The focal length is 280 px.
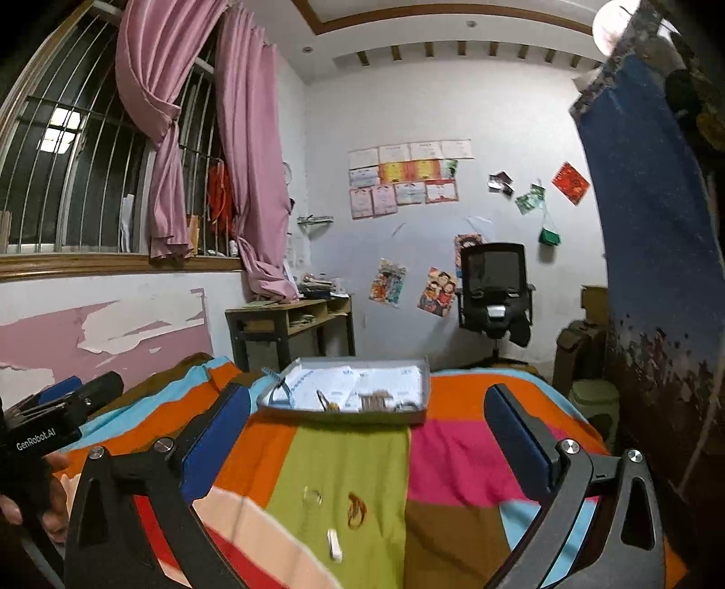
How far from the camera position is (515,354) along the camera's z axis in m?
2.146

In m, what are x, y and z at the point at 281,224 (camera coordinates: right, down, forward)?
(-0.588, -0.574, 1.840)

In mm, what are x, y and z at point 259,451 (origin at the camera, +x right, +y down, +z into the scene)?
(-196, 272, 443)

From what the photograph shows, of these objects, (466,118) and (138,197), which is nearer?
(138,197)

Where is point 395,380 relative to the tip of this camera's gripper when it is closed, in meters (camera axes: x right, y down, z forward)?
(0.070, 0.135, 0.494)

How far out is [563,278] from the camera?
197.9cm

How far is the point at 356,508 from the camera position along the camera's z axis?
0.339 meters

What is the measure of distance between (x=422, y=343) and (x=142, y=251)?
7.052 ft

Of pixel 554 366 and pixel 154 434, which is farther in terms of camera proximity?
pixel 554 366

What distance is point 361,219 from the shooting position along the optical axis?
2.414 meters

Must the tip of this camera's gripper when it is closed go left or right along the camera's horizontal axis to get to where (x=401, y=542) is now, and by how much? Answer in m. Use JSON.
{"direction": "right", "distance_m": 0.050}

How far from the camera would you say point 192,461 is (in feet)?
0.204

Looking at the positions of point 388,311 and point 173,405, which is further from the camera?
point 388,311

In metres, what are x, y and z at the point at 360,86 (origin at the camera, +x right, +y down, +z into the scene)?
(-0.045, -2.332, 2.284)

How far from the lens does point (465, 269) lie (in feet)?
5.685

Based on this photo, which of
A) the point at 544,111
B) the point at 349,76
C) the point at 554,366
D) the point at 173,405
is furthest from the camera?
the point at 349,76

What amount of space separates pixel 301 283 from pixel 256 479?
1710 millimetres

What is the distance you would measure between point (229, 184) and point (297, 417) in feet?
4.922

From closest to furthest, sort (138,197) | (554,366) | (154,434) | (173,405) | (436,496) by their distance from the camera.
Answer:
(436,496), (154,434), (173,405), (138,197), (554,366)

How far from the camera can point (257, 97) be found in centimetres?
141.5

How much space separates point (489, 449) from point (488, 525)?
14.2cm

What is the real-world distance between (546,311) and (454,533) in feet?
7.612

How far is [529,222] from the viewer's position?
6.632 feet

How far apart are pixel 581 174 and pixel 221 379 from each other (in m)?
3.146

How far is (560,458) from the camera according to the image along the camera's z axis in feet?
0.187

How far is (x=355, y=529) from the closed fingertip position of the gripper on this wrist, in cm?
33.4

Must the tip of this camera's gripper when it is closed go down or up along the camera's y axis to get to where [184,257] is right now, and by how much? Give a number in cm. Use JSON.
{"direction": "up", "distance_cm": 26.4}
